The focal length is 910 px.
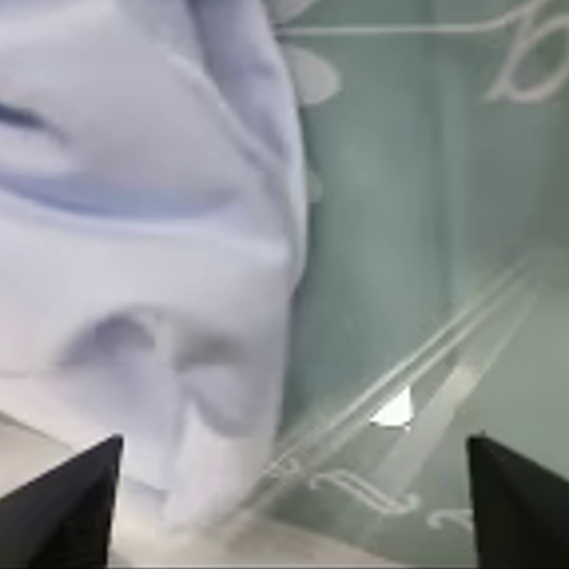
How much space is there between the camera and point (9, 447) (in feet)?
1.195

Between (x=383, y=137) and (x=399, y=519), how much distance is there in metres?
0.108

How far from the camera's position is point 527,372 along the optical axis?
205mm

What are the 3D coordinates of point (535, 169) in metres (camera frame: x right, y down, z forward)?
(0.051, -0.023, 0.184)

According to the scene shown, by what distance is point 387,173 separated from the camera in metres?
0.205

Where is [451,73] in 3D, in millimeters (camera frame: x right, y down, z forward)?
(34, -43, 187)

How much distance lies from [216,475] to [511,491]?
11.1cm

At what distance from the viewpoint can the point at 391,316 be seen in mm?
222

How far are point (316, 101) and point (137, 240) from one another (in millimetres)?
55

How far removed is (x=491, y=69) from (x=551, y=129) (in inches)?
0.66

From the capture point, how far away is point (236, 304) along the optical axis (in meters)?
0.224

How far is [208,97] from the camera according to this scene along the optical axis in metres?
0.211

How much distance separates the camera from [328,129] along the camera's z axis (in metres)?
0.210

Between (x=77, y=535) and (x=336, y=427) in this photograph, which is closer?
(x=77, y=535)

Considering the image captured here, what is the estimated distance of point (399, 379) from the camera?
22.9 cm

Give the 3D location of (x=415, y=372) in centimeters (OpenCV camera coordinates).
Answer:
(3.2, 2.2, 22.5)

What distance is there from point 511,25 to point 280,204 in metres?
0.069

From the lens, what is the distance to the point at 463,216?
198 millimetres
